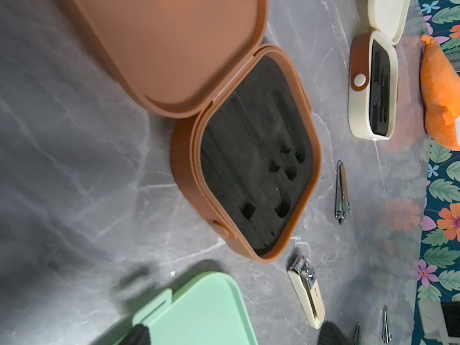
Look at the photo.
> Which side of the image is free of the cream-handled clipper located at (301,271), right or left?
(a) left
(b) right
(a) left
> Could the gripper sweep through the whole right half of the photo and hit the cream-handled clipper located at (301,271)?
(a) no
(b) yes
(b) yes
